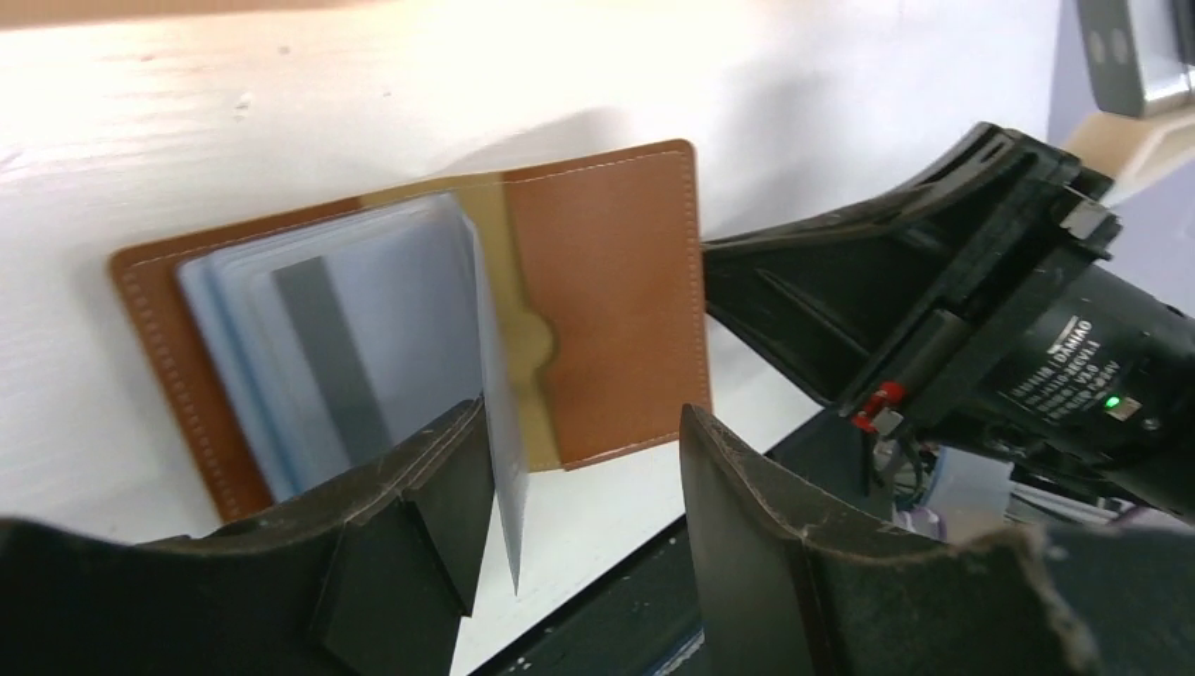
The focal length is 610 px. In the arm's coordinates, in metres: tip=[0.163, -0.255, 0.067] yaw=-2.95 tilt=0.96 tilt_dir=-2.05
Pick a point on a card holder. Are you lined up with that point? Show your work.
Card holder: pixel (582, 221)
Where the gripper would land if it went straight down: (492, 379)
Offset right in the image ~ 0.024 m
Offset up in the image ~ 0.046 m
Image right, in the arm's axes = (cos(yaw), sin(yaw)) = (cos(-2.95), sin(-2.95)) = (-0.982, -0.190)
Image up, in the arm's axes = (-sin(yaw), cos(yaw)) = (0.190, -0.982)
Move = offset right * image right + offset up * image up = 0.024 * (-0.982, -0.190) + 0.046 * (0.190, -0.982) = (-0.015, -0.050) m
Target = tip + move = (0.163, -0.255) + (-0.015, -0.050) = (0.148, -0.305) m
Distance to move = sqrt((-0.015)**2 + (-0.050)**2) = 0.052 m
Lined up (within 0.02 m)? 0.052 >= 0.02, so no
